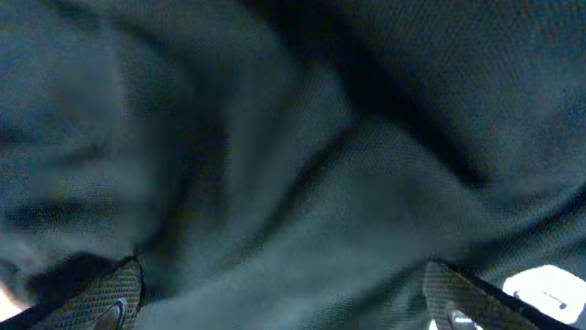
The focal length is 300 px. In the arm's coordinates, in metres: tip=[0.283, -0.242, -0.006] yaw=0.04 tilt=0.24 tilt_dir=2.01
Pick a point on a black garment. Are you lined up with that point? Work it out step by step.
Black garment: at (304, 145)
Going straight down, the gripper lands at: (291, 265)
Offset right in the image ≈ 0.004 m
Offset up in the image ≈ 0.041 m
Image right, in the arm's axes = (cos(yaw), sin(yaw)) = (cos(0.04), sin(0.04)) = (0.999, 0.040)
Image up, in the arm's axes = (-sin(yaw), cos(yaw)) = (-0.040, 0.999)
Move = offset right × image right + offset up × image up = 0.004 × (0.999, 0.040) + 0.041 × (-0.040, 0.999) = (0.002, 0.041) m
New position = tip + move = (0.283, -0.242) + (0.002, 0.041) = (0.285, -0.201) m
Length of the move = √(0.002² + 0.041²) = 0.041 m
Lined up (within 0.02 m)? 0.041 ≥ 0.02, so no
